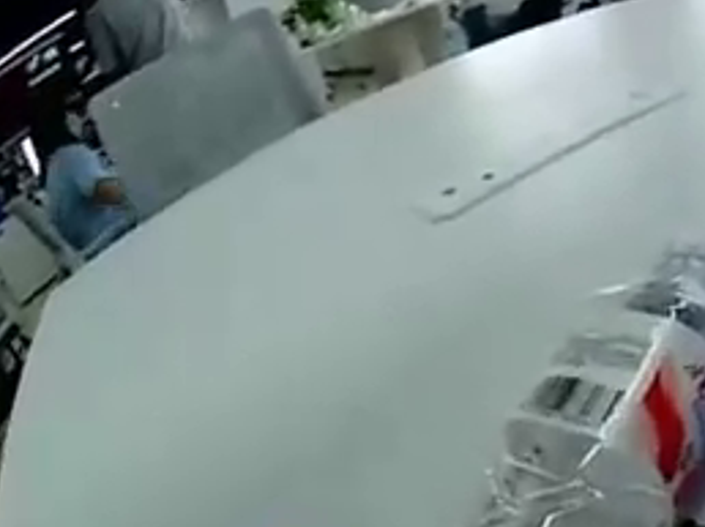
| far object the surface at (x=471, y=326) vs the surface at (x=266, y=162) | The surface at (x=266, y=162) |
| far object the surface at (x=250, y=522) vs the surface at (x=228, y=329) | The surface at (x=228, y=329) |
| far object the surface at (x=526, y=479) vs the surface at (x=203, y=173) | The surface at (x=203, y=173) |
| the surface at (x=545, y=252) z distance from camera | 0.327 metres |
